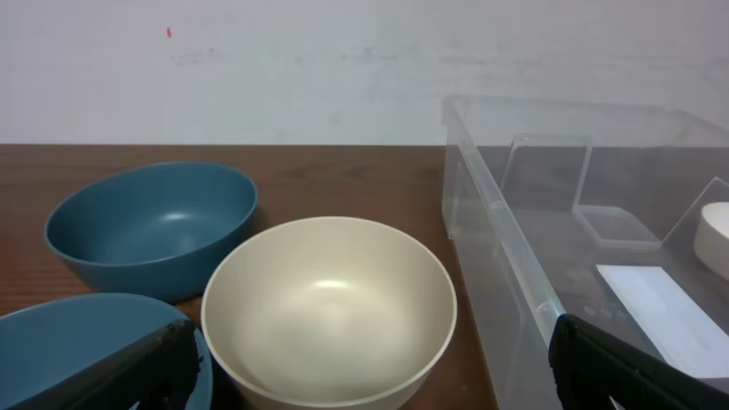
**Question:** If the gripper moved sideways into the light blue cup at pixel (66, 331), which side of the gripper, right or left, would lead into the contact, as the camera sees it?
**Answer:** Left.

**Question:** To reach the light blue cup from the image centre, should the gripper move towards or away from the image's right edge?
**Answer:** Away from.

